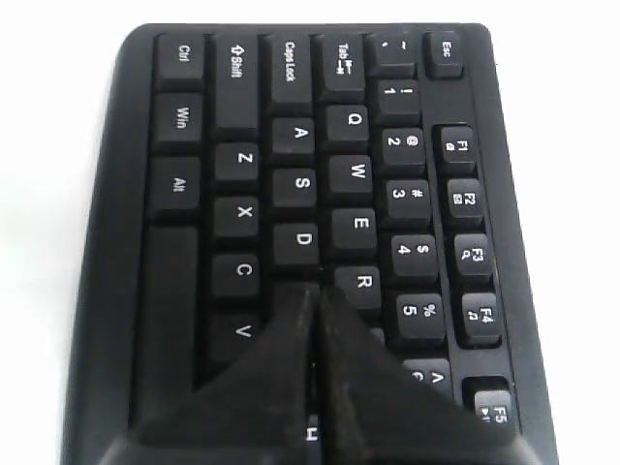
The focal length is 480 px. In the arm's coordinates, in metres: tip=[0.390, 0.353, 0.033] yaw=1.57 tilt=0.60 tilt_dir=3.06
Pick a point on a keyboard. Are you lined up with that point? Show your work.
Keyboard: at (317, 155)
Where the gripper would land if lowered straight down: (307, 343)
Gap right in the image ≈ 0.002 m
Gap up in the image ≈ 0.063 m
Image right, in the arm's axes = (cos(yaw), sin(yaw)) = (cos(1.57), sin(1.57)) = (0.001, 1.000)
Image up, in the arm's axes = (-sin(yaw), cos(yaw)) = (-1.000, 0.001)
Move = gap right × image right + gap up × image up = 0.002 × (0.001, 1.000) + 0.063 × (-1.000, 0.001) = (-0.063, 0.002) m
Goal = tip + move = (0.390, 0.353) + (-0.063, 0.002) = (0.327, 0.355) m
Distance to move = √((-0.063)² + 0.002²) = 0.063 m
Lined up (within 0.02 m)? 0.063 ≥ 0.02, so no
